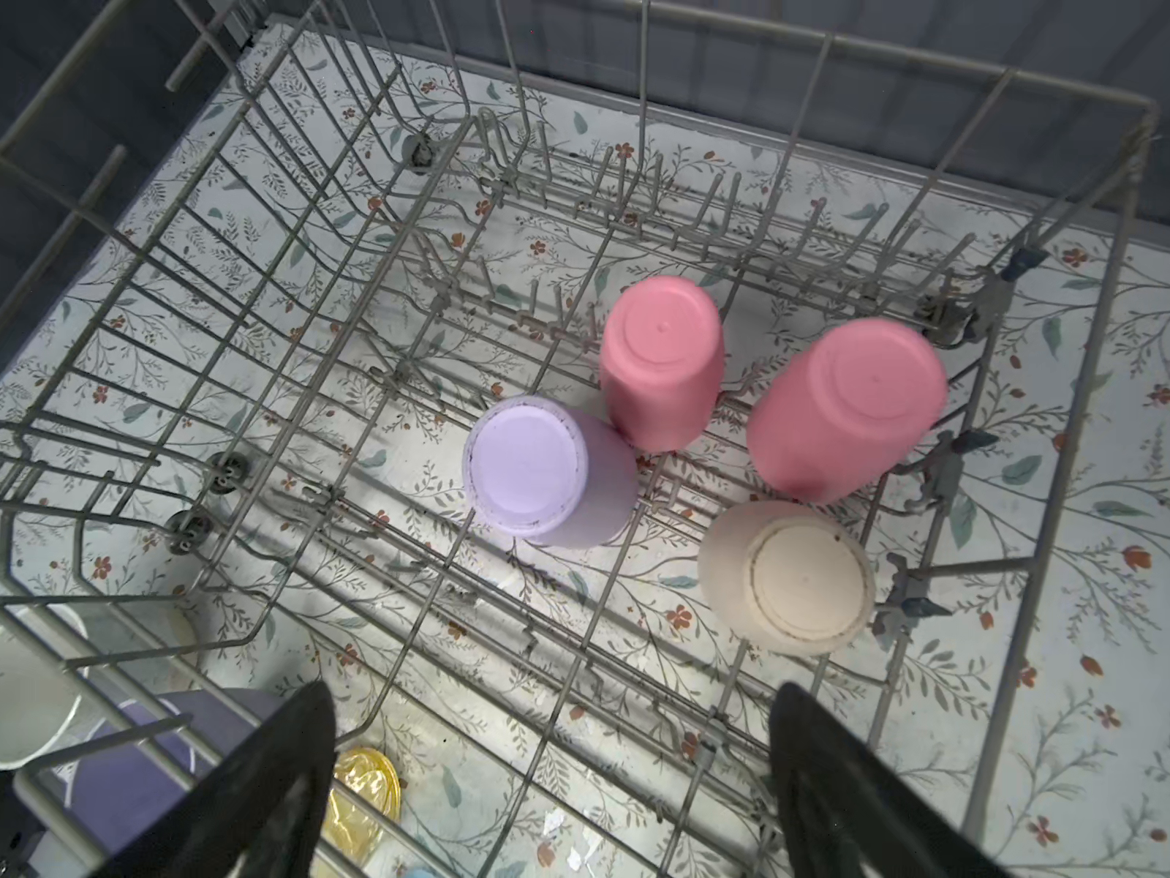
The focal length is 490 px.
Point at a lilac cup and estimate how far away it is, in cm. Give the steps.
Position in the image: (550, 464)
Opposite edges: (526, 539), (573, 410)
Apparent size = sqrt((573 - 526)**2 + (539 - 410)**2) = 137 px
Physical size ~ 5.8 cm
Depth = focal length * physical size / apparent size = 490 * 5.8 / 137 = 20.7 cm
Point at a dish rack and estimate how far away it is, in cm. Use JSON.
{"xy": [273, 522], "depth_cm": 41.9}
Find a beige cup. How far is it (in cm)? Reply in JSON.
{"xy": [784, 568], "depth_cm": 21.0}
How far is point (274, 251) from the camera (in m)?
0.51
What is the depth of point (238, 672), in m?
0.38
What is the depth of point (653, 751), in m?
0.33
